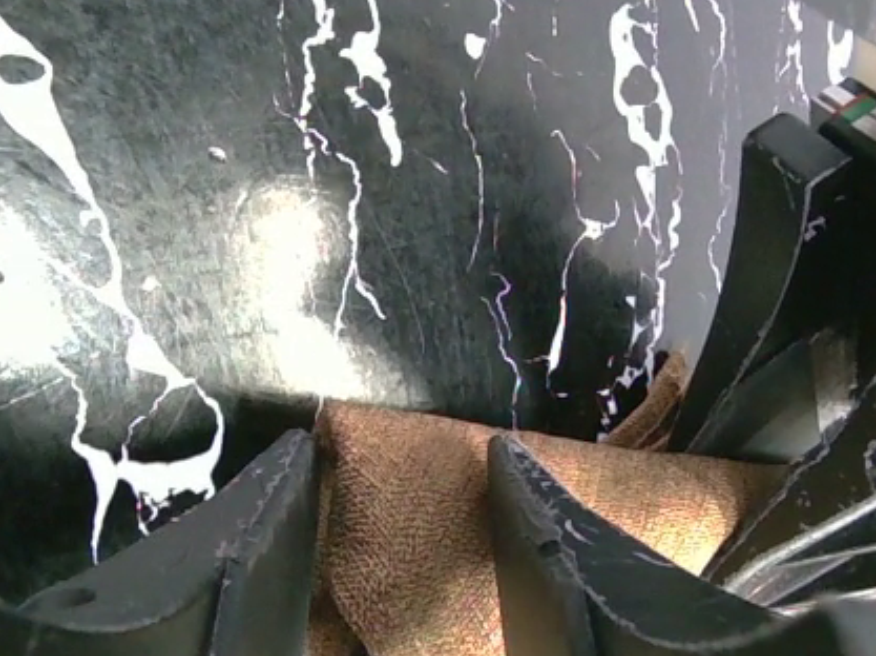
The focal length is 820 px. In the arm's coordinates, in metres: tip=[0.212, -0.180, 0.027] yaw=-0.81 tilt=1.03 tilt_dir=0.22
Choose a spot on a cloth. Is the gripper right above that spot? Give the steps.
Cloth: pixel (404, 615)
Going straight down, the gripper lands at: (402, 455)
Offset right in the picture ≈ -0.006 m
Offset up in the picture ≈ -0.026 m
Picture right, in the arm's axes = (cos(yaw), sin(yaw)) = (cos(-0.81), sin(-0.81)) = (0.689, -0.724)
Picture up, in the arm's axes = (-sin(yaw), cos(yaw)) = (0.724, 0.689)
Move = offset right × picture right + offset up × picture up = -0.006 × (0.689, -0.724) + (-0.026) × (0.724, 0.689) = (-0.023, -0.014) m
New position = tip + move = (0.212, -0.180) + (-0.023, -0.014) = (0.189, -0.194) m
Distance to move = √((-0.023)² + (-0.014)²) = 0.027 m
Lined up (within 0.02 m)? 0.027 ≥ 0.02, so no
